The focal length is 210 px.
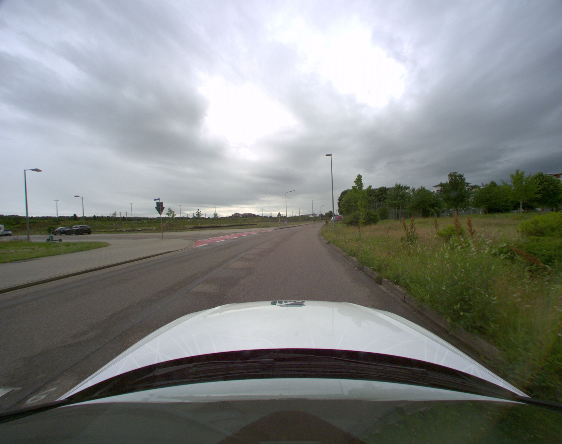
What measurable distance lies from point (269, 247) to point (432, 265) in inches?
336

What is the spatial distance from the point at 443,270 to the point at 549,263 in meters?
2.82

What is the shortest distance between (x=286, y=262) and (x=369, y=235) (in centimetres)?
574

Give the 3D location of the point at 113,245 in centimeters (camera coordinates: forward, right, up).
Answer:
(1335, -1086, -152)

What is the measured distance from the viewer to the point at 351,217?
22414mm

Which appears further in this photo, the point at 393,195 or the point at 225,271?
the point at 393,195

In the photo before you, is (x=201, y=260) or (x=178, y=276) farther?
(x=201, y=260)

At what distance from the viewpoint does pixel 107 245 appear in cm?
1328

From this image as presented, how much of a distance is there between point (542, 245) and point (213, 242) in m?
13.9

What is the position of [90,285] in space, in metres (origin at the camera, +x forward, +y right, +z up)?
(4.84, -4.49, -1.48)

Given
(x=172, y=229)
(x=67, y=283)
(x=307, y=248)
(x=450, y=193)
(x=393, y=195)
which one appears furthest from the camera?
(x=450, y=193)

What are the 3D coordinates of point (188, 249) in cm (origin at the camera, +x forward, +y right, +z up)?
(1067, -488, -146)

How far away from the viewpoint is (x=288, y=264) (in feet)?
22.2

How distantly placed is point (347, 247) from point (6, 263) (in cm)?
1232

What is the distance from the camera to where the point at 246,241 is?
1425cm

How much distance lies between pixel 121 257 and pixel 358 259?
906 centimetres

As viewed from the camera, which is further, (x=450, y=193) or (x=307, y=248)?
(x=450, y=193)

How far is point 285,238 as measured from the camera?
1581cm

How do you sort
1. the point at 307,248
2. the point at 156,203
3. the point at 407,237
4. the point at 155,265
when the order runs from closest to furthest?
the point at 155,265 < the point at 407,237 < the point at 307,248 < the point at 156,203

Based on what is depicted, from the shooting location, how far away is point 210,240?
16.1m

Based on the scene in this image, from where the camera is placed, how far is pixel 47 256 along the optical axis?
350 inches

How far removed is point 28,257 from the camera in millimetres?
8685

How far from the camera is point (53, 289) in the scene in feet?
15.3
